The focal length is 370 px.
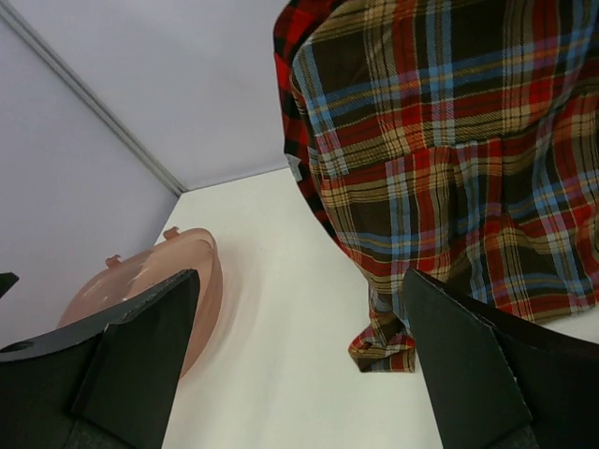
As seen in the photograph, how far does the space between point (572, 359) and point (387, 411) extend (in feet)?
1.68

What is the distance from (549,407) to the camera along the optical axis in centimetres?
6.2

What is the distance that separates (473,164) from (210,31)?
2.130 ft

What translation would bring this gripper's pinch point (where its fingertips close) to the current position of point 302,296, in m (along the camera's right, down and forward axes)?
(0.001, 0.111, 0.558)

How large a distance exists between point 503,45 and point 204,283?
72.1 cm

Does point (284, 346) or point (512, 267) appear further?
point (284, 346)

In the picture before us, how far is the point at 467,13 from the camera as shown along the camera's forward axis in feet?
0.96

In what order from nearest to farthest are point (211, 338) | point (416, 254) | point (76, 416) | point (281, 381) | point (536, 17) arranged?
point (76, 416), point (536, 17), point (416, 254), point (281, 381), point (211, 338)

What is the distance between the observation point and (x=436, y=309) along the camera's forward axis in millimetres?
114

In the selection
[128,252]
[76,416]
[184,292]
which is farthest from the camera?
[128,252]

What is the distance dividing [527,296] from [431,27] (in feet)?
1.20

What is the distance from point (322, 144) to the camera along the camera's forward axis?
1.149 ft

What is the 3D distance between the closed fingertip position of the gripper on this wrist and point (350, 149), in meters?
0.23

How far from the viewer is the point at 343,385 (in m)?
0.56

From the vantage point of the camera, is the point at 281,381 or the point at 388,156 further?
the point at 281,381

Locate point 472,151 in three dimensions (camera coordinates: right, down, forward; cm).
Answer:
(17.1, -7.8, 36.7)

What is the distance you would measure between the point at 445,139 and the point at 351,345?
14.01 inches

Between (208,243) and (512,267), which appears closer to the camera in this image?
(512,267)

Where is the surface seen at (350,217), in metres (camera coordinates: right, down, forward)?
(0.052, -0.012, 0.399)

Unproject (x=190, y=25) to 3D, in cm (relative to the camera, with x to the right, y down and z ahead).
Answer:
(-23.9, -43.1, 77.1)

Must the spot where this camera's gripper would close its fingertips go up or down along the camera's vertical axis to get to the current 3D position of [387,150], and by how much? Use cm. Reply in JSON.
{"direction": "up", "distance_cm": 9.6}

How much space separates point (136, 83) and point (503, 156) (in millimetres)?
882

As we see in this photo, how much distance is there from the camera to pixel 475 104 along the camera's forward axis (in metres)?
0.34

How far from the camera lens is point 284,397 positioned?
593mm

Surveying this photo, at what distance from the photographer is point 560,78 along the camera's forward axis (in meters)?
0.32

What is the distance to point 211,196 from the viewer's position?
43.69 inches

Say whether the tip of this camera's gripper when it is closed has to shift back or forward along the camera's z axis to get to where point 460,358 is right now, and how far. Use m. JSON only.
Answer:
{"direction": "back", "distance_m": 0.052}
